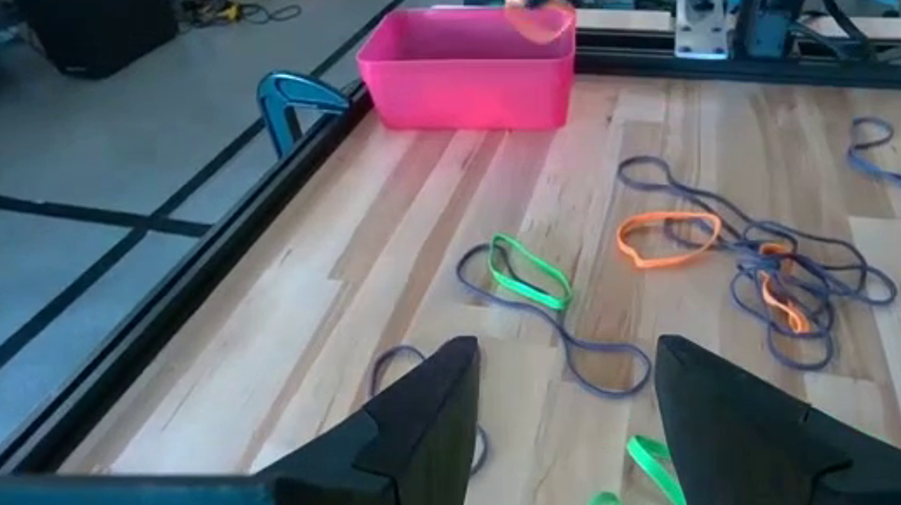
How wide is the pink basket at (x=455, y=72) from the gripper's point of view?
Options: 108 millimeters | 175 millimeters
175 millimeters
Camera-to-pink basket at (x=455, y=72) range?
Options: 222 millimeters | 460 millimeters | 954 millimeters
460 millimeters
